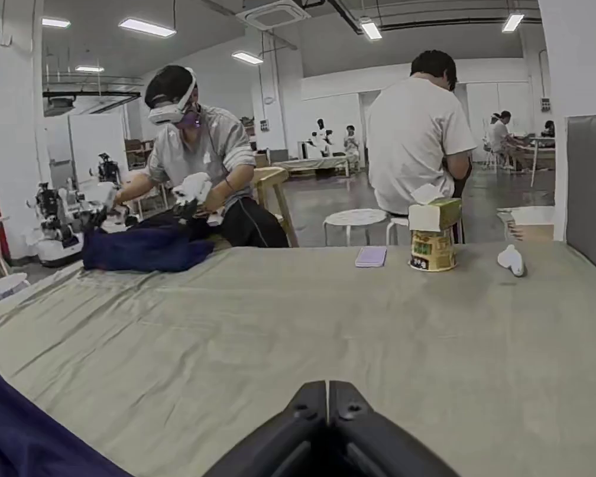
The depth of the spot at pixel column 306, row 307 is 69.6 centimetres.
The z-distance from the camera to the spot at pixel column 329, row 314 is 65.3 centimetres.
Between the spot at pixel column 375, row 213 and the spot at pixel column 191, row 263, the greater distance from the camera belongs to the spot at pixel column 375, row 213.
